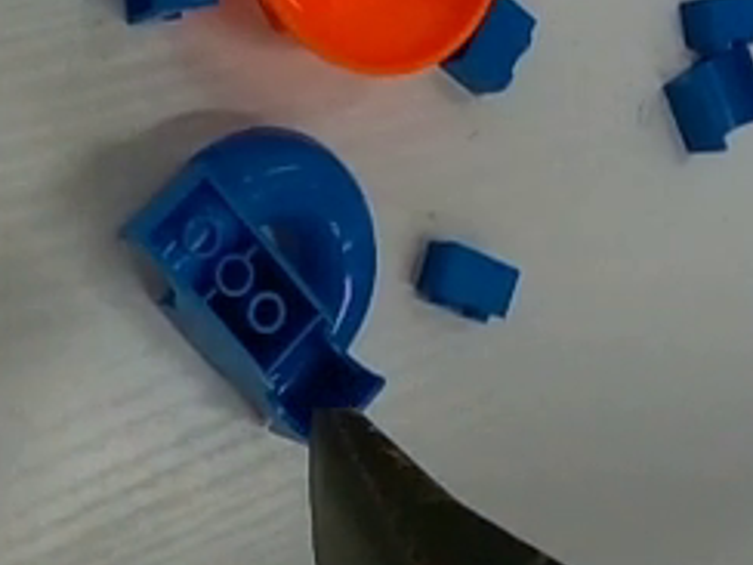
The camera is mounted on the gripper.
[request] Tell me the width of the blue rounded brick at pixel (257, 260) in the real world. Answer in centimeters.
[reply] Approx. 4.9 centimeters.
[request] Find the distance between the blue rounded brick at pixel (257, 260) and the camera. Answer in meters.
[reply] Approx. 0.191 meters.
